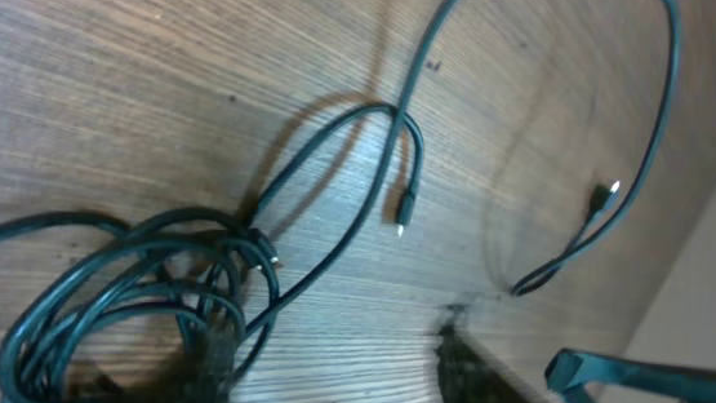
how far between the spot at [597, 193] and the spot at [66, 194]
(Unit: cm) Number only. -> 47.5
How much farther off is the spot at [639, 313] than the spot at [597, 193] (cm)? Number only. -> 28.9
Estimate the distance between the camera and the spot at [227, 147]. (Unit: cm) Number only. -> 19.1
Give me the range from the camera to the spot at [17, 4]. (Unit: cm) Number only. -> 13.0
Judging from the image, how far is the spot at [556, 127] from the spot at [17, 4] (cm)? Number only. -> 35.8
